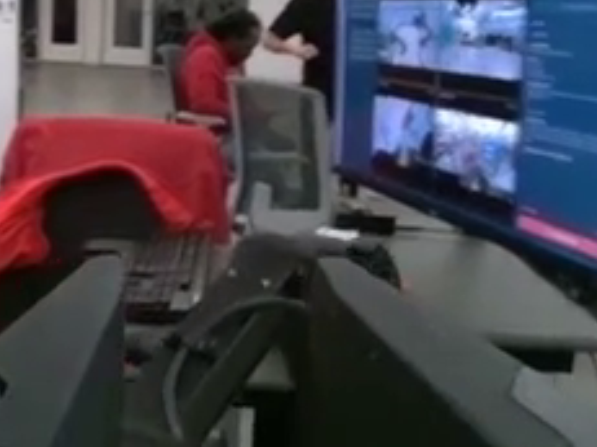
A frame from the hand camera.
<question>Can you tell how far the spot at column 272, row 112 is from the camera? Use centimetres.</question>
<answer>297.5 cm.</answer>
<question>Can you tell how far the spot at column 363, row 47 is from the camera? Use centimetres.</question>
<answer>149.0 cm.</answer>
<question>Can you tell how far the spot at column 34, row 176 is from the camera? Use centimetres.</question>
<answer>176.5 cm.</answer>
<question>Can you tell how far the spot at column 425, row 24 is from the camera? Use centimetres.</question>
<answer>130.5 cm.</answer>
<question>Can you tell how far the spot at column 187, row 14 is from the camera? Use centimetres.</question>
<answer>560.5 cm.</answer>
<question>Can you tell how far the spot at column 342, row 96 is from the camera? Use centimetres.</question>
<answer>157.7 cm.</answer>
